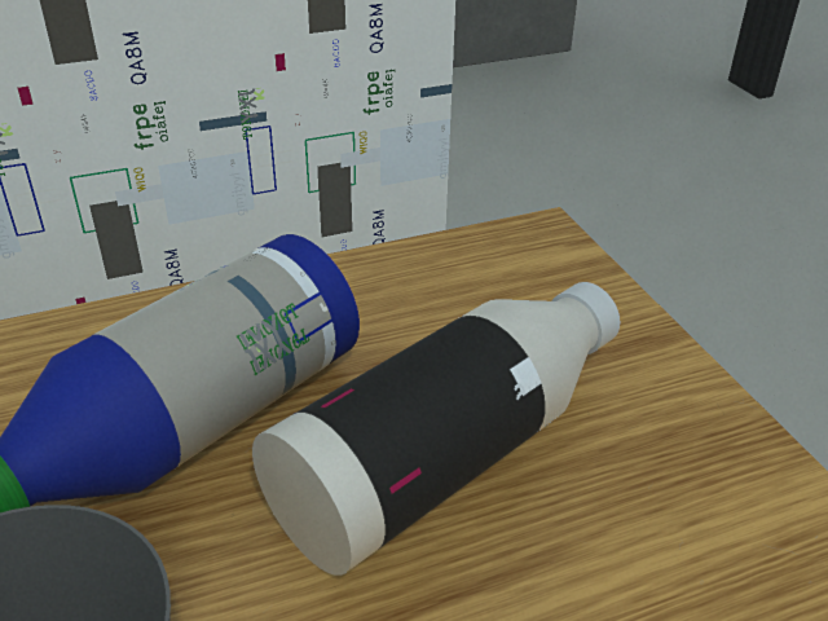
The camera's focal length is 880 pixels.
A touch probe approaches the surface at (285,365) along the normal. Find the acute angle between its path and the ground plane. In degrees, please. 6 deg.
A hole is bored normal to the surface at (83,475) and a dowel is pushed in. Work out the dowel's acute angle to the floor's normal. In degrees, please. 86 deg.
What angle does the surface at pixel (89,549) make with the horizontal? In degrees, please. 79 deg.
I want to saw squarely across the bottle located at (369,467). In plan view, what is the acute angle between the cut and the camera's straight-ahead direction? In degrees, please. 43 deg.
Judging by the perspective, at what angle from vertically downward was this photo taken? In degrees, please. 52 deg.
